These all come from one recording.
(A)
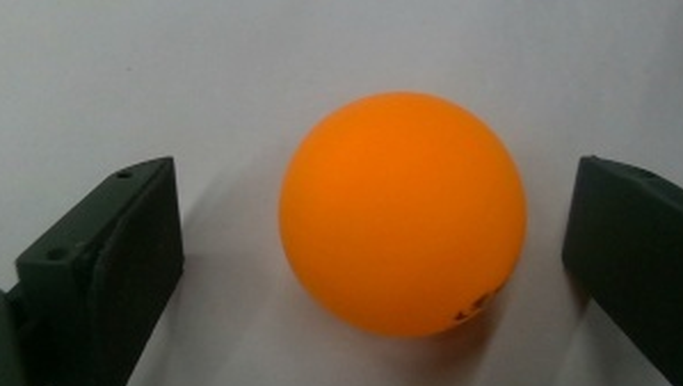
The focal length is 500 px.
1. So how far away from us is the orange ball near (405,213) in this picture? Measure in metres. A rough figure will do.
0.07m
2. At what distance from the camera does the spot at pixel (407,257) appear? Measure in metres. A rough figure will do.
0.07m
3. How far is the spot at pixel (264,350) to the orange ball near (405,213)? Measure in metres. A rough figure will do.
0.04m
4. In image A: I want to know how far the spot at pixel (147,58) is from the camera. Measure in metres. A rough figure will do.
0.12m
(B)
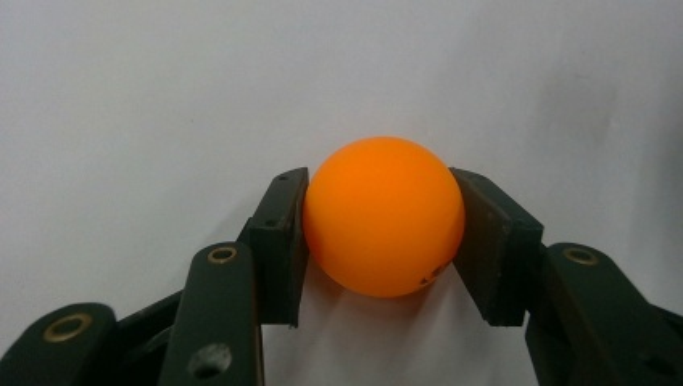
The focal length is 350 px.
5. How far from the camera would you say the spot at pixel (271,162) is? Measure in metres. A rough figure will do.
0.12m
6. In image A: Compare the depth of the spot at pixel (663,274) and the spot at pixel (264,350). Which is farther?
the spot at pixel (264,350)
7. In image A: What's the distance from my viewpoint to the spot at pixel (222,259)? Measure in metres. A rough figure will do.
0.10m
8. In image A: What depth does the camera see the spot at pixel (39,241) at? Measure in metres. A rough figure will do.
0.06m
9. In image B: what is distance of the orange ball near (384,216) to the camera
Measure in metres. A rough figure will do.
0.07m
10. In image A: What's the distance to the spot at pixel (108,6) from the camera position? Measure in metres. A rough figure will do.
0.13m
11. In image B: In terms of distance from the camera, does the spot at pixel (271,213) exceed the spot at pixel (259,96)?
no
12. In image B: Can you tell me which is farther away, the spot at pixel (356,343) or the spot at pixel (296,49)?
the spot at pixel (296,49)
